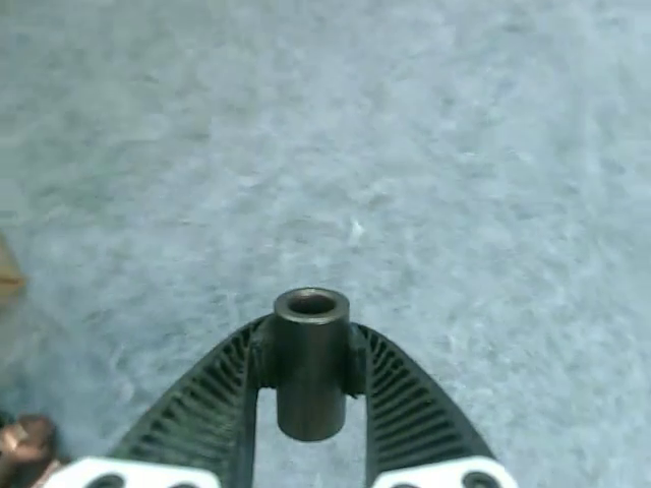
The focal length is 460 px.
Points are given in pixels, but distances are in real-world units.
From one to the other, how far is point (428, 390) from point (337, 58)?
0.510 ft

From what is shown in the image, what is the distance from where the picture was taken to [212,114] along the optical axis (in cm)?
20.4

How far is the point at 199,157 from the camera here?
0.659 ft

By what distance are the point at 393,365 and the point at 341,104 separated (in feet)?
0.418

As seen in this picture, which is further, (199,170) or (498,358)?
(199,170)

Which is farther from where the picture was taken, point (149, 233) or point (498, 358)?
point (149, 233)

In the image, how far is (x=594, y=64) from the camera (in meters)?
0.190

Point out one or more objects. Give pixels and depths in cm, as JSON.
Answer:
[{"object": "black sleeve", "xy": [310, 377], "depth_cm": 11.4}]

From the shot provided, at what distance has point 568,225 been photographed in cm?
18.0

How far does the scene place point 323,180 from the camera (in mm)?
193

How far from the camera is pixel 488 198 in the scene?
18.5cm

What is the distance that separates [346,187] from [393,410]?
11.5 centimetres

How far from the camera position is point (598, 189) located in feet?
0.594

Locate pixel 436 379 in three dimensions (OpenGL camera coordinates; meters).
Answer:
(0.038, -0.052, -0.176)

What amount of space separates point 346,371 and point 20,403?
0.156m

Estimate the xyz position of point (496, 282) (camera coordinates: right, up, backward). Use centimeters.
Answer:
(6.2, -1.5, -17.9)

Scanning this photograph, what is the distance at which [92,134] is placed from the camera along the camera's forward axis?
0.208 meters

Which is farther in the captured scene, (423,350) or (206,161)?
(206,161)
